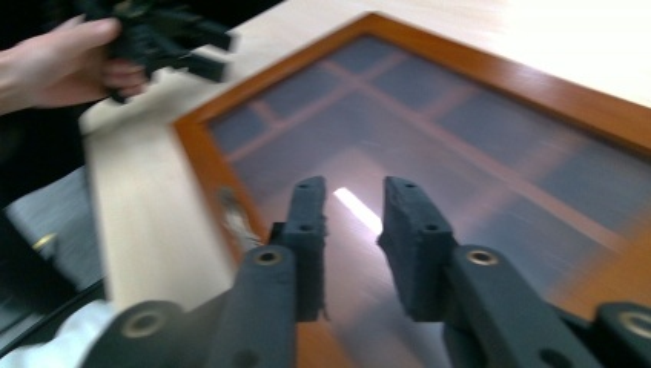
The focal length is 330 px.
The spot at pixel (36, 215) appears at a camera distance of 142 centimetres.
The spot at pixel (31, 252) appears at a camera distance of 41 centimetres.
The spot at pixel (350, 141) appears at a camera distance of 27 centimetres.
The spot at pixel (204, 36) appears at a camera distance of 36 centimetres.
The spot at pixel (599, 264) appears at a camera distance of 16 centimetres.
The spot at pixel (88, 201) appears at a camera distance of 140 centimetres.
